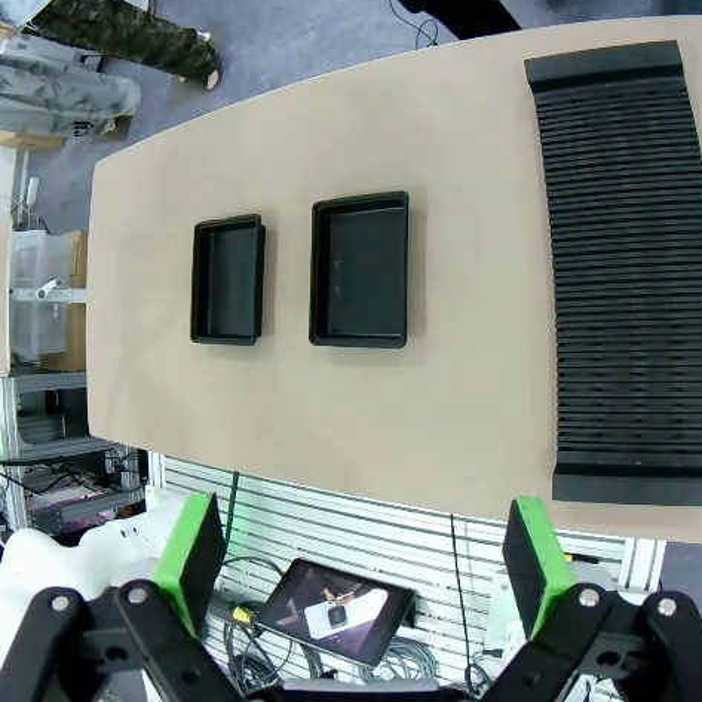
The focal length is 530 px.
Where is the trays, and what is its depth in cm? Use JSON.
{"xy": [227, 278], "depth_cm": 80.5}
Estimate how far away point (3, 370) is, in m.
1.606
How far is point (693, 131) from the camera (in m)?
0.439
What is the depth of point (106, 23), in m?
1.456
